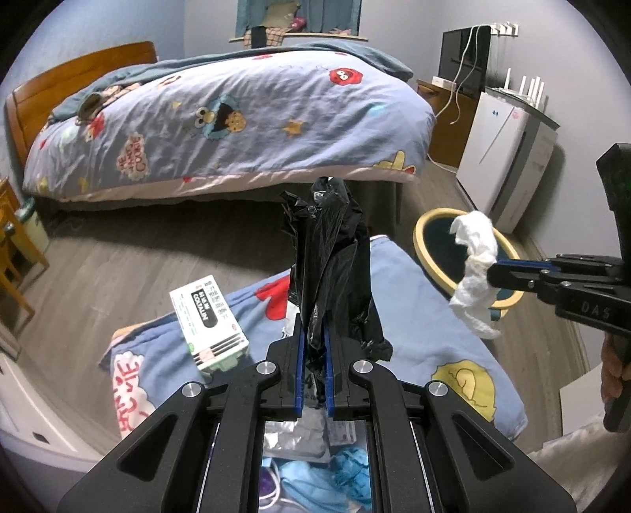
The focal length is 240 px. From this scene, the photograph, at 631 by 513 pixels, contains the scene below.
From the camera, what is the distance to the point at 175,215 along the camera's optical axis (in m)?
0.822

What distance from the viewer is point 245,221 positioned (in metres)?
0.809

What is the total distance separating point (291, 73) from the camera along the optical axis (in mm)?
440

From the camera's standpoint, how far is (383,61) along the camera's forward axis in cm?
52.1

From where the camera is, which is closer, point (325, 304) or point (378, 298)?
point (325, 304)

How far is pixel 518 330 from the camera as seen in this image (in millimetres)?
552

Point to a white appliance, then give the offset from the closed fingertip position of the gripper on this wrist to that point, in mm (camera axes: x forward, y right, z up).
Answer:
(509, 158), offset (517, 742, 429)

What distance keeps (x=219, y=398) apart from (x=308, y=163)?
0.474 meters

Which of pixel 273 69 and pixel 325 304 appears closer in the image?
pixel 325 304

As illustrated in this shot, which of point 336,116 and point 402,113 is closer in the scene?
point 402,113

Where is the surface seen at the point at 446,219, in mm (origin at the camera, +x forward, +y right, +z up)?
(474, 286, 91)

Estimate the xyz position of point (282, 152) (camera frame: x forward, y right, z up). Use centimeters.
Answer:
(49.3, -7.2, 23.8)

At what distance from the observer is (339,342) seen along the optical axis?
0.309 feet

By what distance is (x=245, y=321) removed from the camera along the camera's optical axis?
30.5 cm

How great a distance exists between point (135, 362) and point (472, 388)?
461 millimetres

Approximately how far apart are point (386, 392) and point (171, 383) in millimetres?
291

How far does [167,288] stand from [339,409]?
698 millimetres

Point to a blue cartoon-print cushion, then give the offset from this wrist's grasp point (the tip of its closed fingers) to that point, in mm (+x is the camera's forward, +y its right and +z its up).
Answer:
[426, 336], offset (177, 157, -72)

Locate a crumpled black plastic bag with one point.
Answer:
(333, 260)

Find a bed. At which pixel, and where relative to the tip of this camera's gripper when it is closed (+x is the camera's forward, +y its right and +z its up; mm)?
(237, 118), offset (358, -188, 376)

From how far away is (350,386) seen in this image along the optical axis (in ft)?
0.237
